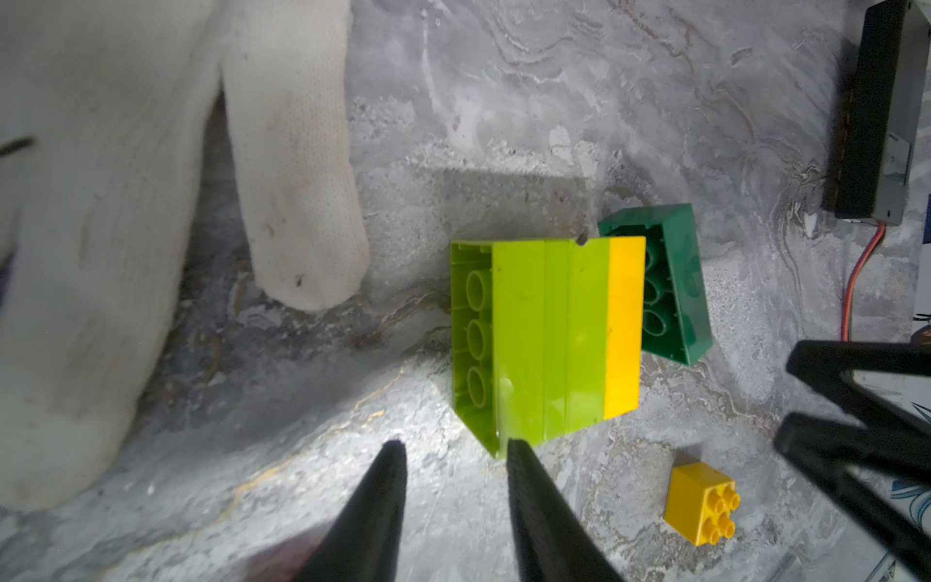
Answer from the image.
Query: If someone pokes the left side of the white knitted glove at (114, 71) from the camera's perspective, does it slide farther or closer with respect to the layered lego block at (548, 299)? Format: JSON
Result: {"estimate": "closer"}
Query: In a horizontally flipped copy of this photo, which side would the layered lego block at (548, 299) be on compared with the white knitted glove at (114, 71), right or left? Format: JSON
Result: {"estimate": "left"}
